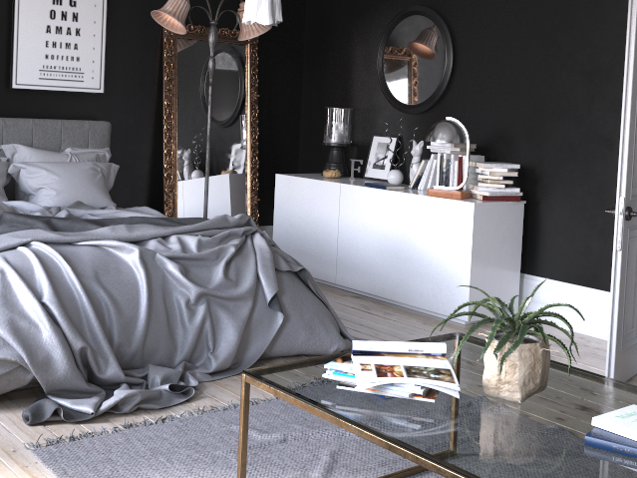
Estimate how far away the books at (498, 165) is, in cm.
654.6
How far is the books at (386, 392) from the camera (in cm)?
289.9
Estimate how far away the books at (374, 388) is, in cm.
292.5
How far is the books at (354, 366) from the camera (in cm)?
293.8
